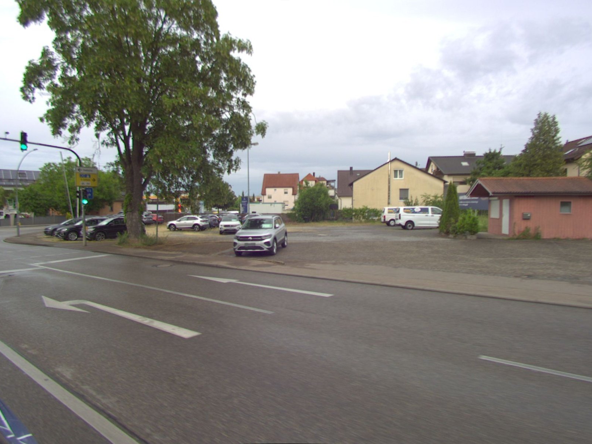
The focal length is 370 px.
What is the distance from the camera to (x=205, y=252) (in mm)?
16834

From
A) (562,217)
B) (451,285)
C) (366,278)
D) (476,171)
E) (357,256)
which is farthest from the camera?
(476,171)

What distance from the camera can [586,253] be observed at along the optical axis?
13.8 meters

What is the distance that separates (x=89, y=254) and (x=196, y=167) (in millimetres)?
6626

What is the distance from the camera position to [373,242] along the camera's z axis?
1976 centimetres

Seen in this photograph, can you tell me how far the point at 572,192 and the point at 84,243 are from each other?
27899 mm

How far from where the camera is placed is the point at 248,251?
14876 mm

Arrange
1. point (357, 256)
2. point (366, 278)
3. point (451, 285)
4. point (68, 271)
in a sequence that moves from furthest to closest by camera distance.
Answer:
1. point (357, 256)
2. point (68, 271)
3. point (366, 278)
4. point (451, 285)

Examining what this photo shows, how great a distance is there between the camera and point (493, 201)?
76.1 ft

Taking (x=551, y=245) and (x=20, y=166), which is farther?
(x=20, y=166)

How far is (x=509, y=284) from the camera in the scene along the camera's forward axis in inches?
323

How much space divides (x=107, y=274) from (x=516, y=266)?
12.2 metres

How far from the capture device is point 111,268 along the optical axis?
12.3 m

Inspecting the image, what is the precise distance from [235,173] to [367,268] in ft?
41.9

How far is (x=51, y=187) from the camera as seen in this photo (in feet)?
192

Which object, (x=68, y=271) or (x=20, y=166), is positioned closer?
(x=68, y=271)

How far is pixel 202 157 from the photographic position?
20.4 metres

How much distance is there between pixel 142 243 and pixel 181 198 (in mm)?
5435

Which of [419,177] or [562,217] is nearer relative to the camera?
[562,217]

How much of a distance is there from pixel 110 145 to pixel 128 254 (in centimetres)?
564

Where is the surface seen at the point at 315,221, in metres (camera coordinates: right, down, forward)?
(2.67, -0.04, 51.79)

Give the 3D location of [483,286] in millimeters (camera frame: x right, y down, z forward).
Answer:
(3848, 1298, 7687)

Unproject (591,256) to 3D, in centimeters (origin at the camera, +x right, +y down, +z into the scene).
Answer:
(1033, 116, 1320)
